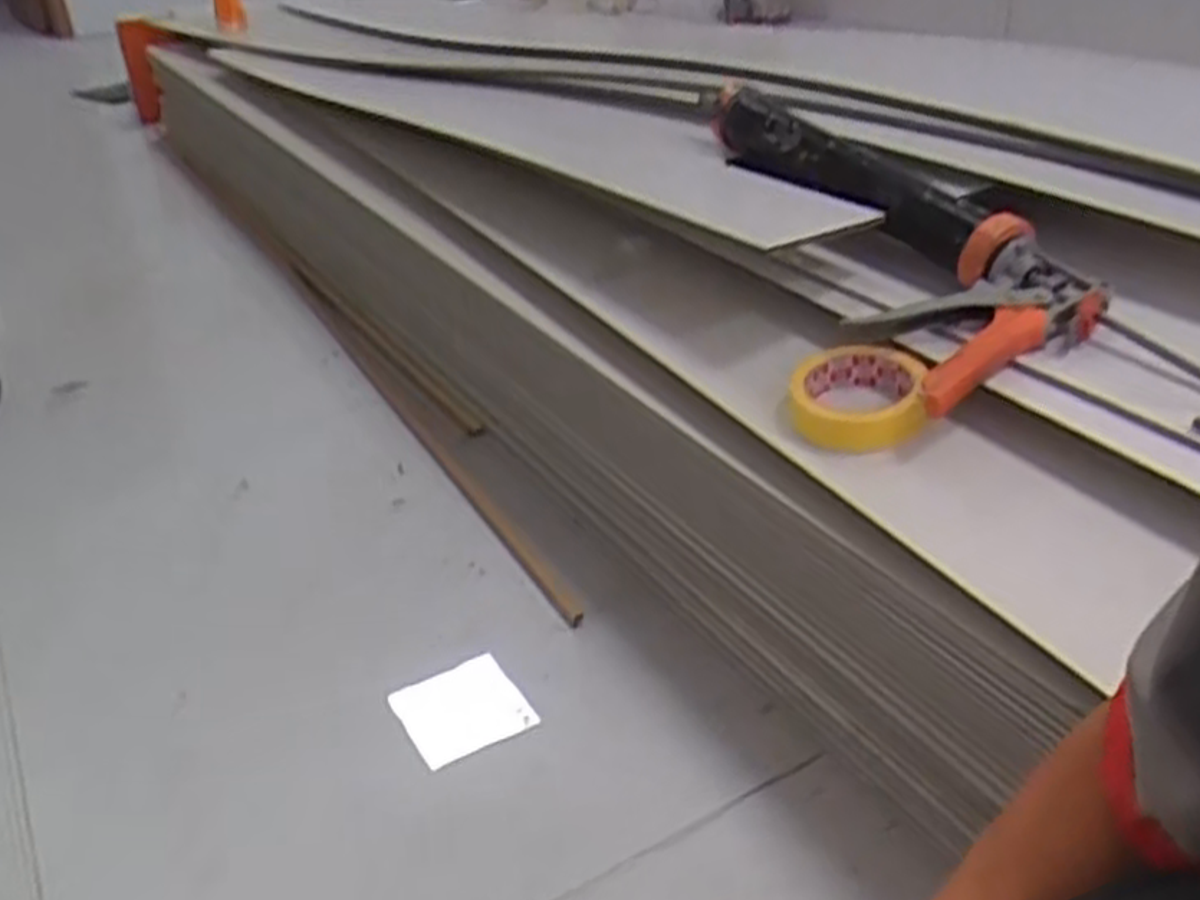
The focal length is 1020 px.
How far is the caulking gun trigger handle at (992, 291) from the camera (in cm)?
75.4
